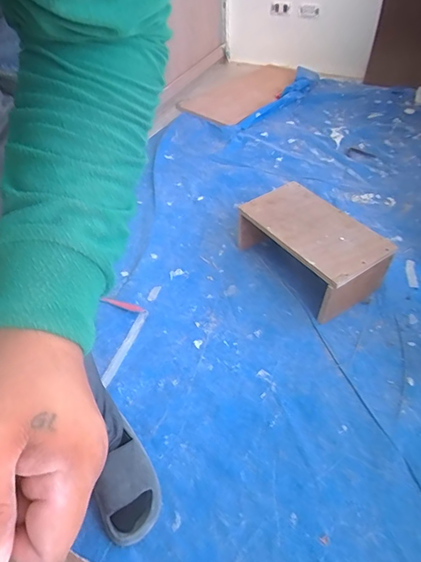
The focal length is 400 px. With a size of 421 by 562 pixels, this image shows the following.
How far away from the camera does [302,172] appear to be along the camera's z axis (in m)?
1.568

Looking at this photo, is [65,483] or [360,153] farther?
[360,153]

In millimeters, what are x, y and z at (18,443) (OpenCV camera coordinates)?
(-85, 72, 176)

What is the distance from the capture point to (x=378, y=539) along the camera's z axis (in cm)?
74.0

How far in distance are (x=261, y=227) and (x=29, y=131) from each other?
90.3 cm

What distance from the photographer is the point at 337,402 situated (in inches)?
36.34

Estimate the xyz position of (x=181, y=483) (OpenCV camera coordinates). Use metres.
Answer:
(-0.061, 0.417, 0.820)

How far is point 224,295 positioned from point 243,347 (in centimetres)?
18.7

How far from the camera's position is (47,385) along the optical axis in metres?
0.188

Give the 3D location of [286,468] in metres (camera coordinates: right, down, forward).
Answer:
(0.156, 0.387, 0.822)

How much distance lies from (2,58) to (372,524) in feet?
3.060

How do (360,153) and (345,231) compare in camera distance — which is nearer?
(345,231)

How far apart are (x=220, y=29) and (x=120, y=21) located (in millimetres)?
2577

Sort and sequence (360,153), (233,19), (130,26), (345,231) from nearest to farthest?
(130,26)
(345,231)
(360,153)
(233,19)

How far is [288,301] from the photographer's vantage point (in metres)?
1.134

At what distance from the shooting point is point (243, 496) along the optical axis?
793mm

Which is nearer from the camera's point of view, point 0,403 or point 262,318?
point 0,403

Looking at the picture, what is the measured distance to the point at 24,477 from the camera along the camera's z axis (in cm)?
18.6

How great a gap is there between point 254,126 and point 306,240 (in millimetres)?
1011

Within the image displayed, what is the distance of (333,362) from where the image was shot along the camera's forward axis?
39.38 inches

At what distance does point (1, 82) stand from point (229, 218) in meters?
1.032

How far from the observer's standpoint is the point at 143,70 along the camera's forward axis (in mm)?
273

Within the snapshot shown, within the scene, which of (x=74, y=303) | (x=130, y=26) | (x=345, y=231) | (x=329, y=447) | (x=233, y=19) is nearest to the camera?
(x=74, y=303)
